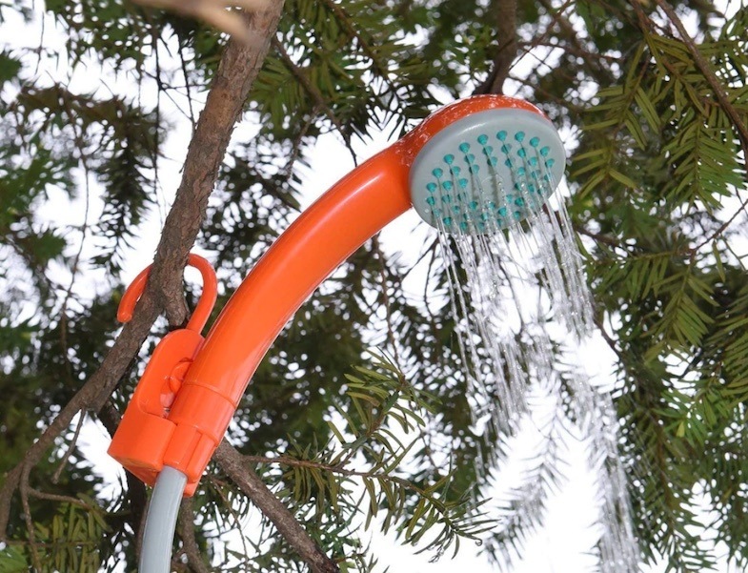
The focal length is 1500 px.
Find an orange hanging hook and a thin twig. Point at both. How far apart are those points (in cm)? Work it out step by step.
Orange hanging hook: pixel (160, 380), depth ≈ 60.0 cm
Thin twig: pixel (272, 508), depth ≈ 62.9 cm
Difference in the image plane ≈ 7.0 cm
Depth difference = 62.9 - 60.0 = 2.9 cm
Distance = sqrt(difference in the image plane^2 + depth difference^2) = sqrt(7.0^2 + 2.9^2) = 7.6 cm
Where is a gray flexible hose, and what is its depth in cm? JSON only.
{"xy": [162, 521], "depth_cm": 57.1}
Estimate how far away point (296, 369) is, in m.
0.816
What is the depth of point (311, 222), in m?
0.607
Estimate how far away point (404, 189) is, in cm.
60.4
